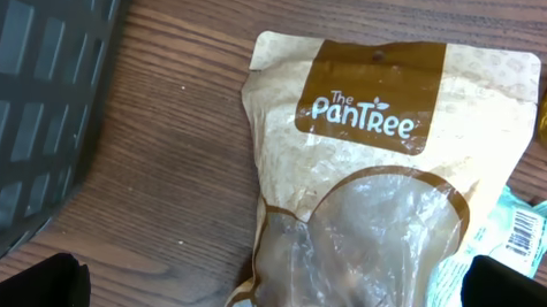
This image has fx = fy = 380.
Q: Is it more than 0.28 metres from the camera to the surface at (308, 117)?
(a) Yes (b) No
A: (b)
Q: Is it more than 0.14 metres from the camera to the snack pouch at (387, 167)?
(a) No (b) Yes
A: (b)
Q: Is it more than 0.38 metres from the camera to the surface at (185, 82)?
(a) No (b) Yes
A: (a)
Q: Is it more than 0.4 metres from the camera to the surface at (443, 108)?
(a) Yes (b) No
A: (b)
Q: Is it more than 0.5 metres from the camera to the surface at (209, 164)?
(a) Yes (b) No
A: (b)
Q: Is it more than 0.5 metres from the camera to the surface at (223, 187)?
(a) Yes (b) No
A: (b)
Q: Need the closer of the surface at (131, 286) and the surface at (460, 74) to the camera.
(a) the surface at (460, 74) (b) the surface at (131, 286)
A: (a)
